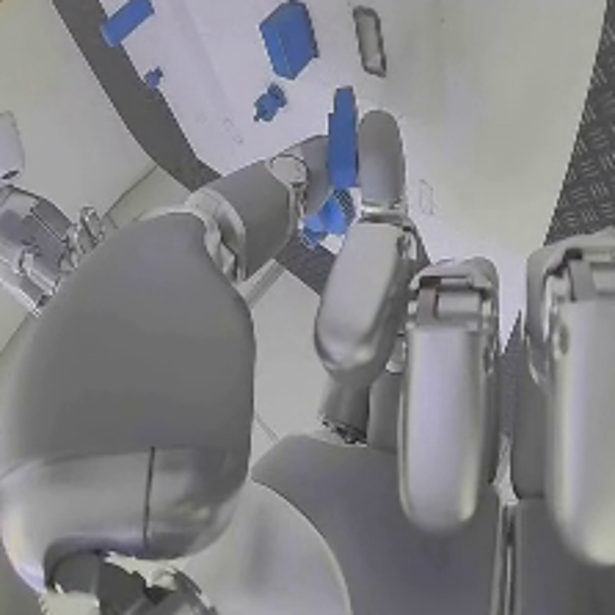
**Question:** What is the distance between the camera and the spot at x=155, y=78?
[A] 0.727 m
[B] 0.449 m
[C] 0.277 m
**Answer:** [C] 0.277 m

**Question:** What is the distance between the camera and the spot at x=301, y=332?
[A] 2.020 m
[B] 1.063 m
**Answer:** [B] 1.063 m

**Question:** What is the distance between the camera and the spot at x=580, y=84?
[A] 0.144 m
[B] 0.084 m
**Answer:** [B] 0.084 m

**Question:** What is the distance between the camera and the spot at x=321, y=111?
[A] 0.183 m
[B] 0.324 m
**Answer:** [A] 0.183 m

